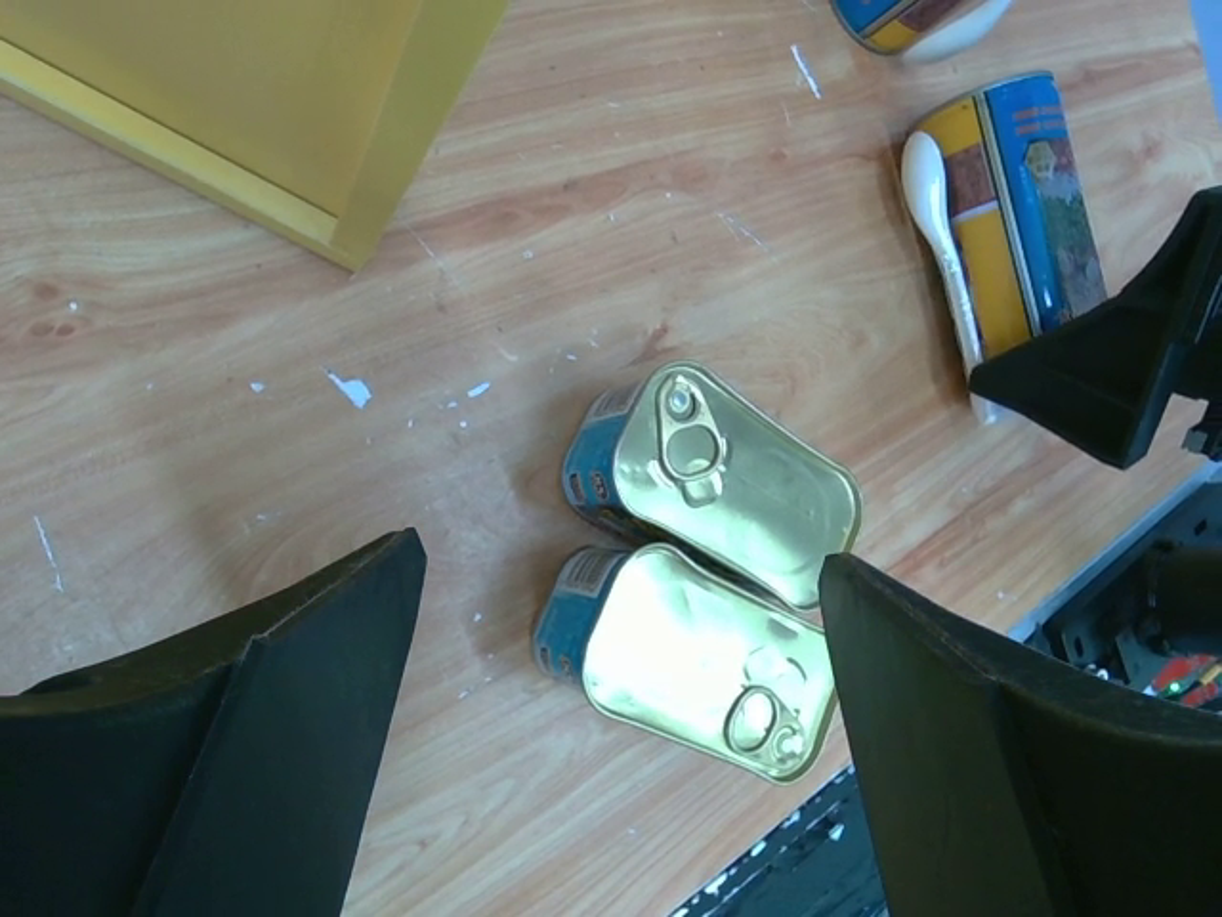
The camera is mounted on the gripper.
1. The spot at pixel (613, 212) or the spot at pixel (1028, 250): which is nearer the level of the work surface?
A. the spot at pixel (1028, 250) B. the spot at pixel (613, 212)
B
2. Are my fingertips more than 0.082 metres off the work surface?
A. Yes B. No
A
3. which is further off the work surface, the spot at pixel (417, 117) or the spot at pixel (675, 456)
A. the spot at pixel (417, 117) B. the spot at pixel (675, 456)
A
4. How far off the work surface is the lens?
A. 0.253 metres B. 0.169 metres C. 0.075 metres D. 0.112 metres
A
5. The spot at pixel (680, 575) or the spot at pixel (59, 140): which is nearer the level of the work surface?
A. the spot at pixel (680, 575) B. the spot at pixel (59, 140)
B
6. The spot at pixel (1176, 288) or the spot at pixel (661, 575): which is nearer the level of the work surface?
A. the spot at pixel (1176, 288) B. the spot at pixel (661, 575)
B
